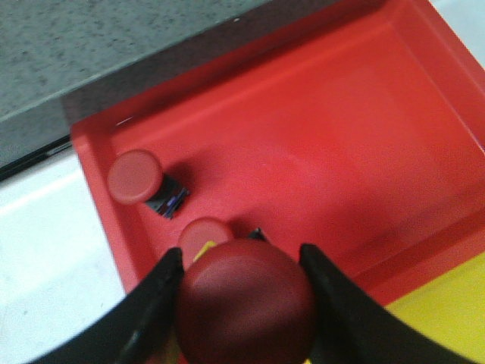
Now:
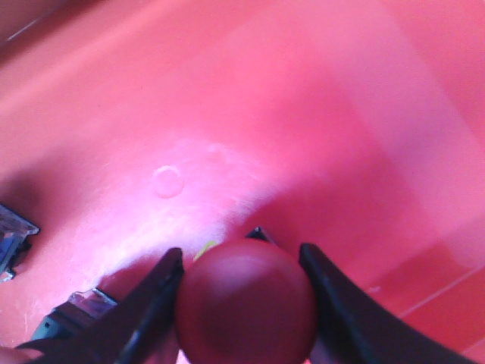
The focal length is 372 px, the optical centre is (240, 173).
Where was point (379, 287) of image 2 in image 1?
[378, 241]
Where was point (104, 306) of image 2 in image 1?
hidden
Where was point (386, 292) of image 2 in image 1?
[382, 244]
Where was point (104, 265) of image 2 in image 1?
[224, 215]
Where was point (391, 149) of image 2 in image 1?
[389, 168]
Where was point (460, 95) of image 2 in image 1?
[427, 144]
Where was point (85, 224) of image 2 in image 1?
[215, 192]
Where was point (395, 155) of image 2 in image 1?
[391, 172]
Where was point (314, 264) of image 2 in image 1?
on the gripper
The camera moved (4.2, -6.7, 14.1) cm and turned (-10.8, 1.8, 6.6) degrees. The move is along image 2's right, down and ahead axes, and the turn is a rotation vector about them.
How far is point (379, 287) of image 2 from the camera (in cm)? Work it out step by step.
Match in image 1: (378, 241)
Lens distortion: small
Without the rotation = (378, 241) rotated by (10.8, -1.8, -6.6) degrees = (366, 155)
Parallax in y = 155 - 287 = -132 px
Pixels from centre = 155 - 173 = -18 px
Depth = (focal length * move down - pixels from centre * move ahead) / parallax = (372 * (-6.7) - (-18) * 14.1) / (-132) = (-2492.4 - (-253.8)) / (-132) = -2238.6 / (-132) = 17.0 cm
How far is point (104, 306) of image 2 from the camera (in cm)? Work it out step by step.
Match in image 1: hidden, so can't triangulate
Depth by eye ≈ 17.3 cm
